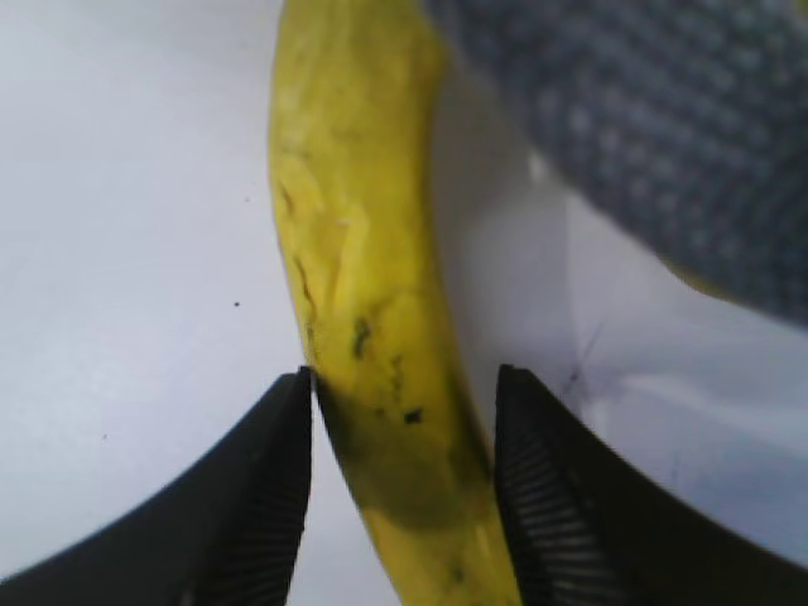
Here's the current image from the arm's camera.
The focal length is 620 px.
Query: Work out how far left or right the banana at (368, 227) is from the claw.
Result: 0.005 m to the left
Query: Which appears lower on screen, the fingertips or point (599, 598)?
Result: Point (599, 598)
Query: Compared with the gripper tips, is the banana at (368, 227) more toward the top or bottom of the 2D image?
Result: Top
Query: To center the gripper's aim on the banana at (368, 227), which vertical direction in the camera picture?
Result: Up
